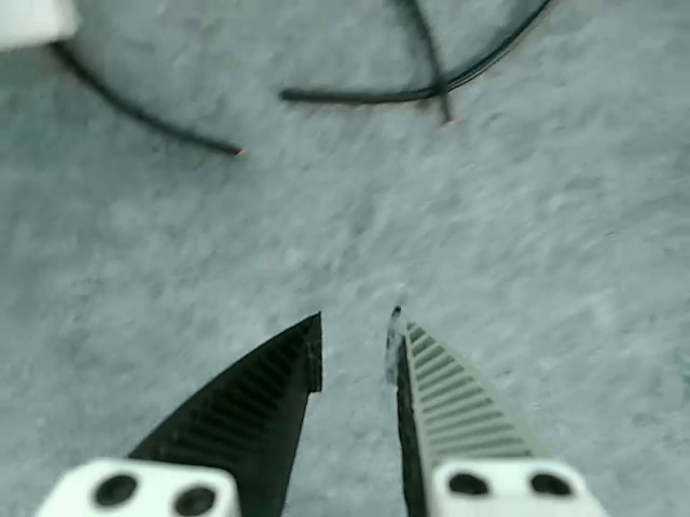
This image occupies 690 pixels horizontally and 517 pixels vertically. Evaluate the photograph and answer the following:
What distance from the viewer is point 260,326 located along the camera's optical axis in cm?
19.8

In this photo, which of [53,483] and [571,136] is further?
[53,483]

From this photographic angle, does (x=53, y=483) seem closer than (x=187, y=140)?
No

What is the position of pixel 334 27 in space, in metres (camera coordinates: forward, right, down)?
(0.159, -0.003, -0.075)

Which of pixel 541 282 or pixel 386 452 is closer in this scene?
pixel 541 282

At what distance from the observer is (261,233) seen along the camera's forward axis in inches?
7.25

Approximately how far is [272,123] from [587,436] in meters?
0.179

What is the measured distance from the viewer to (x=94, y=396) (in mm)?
215

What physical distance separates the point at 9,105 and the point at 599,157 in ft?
0.684

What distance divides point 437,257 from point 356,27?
84 mm

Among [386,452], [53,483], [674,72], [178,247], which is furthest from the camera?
[53,483]

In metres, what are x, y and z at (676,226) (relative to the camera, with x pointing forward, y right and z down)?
(0.172, 0.117, -0.011)

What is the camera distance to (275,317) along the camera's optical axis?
196 millimetres

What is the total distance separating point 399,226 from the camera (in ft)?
0.588

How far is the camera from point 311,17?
158 mm

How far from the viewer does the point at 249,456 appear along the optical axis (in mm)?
85

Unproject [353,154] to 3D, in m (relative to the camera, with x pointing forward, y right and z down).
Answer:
(0.172, 0.003, -0.037)

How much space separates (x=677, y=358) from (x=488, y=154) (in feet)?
0.364

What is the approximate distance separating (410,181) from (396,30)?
49 millimetres

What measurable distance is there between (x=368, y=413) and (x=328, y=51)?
143mm

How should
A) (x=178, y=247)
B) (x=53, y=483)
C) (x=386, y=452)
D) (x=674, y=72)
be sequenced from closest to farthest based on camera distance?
(x=674, y=72), (x=178, y=247), (x=386, y=452), (x=53, y=483)

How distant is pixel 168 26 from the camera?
16.2cm

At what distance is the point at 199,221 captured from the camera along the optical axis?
0.605 feet
